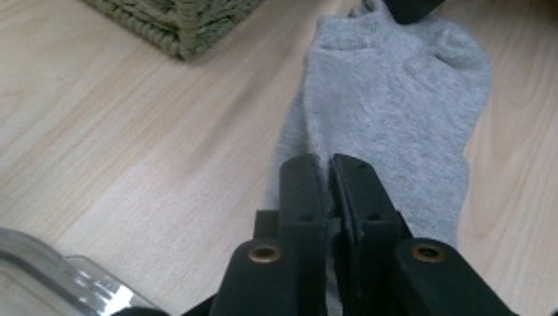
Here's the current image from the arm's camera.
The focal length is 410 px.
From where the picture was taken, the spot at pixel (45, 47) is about 6.0 in away.
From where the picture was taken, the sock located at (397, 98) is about 6.6 in away.
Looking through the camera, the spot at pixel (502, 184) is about 6.7 in away.
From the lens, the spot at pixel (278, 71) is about 6.8 in away.
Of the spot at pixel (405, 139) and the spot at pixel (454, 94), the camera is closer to the spot at pixel (405, 139).
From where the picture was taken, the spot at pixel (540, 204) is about 6.6 in away.
